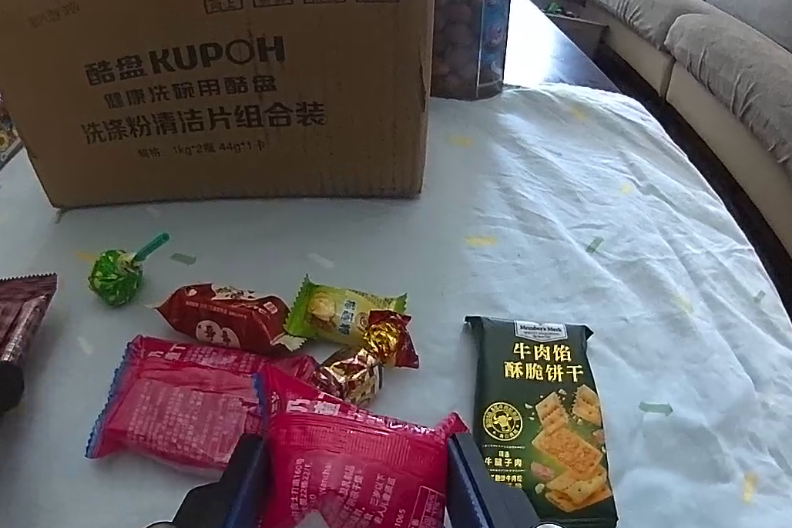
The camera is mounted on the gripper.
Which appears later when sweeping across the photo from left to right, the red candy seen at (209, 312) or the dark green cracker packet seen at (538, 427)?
the dark green cracker packet
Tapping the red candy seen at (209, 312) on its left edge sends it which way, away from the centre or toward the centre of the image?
toward the centre
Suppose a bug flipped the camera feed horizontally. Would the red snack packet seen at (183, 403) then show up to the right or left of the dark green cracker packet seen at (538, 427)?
right
